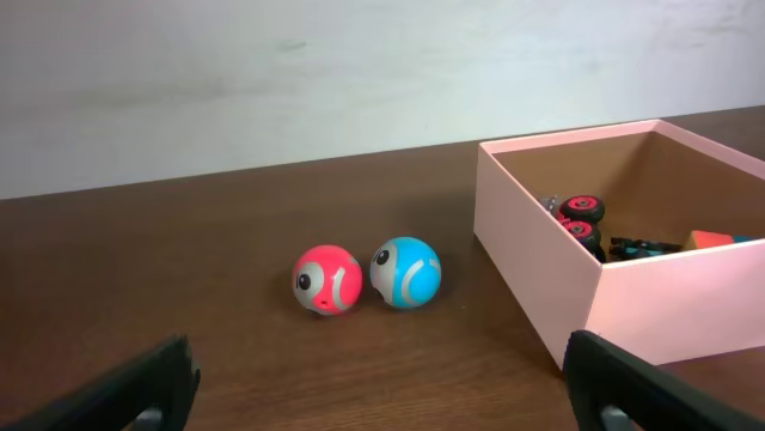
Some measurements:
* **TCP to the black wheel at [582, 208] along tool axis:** 22.5 cm
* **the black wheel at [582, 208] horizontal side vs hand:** right
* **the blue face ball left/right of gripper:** right
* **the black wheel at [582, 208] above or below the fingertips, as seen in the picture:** above
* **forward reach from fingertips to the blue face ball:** 18.0 cm
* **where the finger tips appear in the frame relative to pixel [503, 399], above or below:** above
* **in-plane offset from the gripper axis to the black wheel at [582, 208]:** right by 16.8 cm / down by 6.5 cm
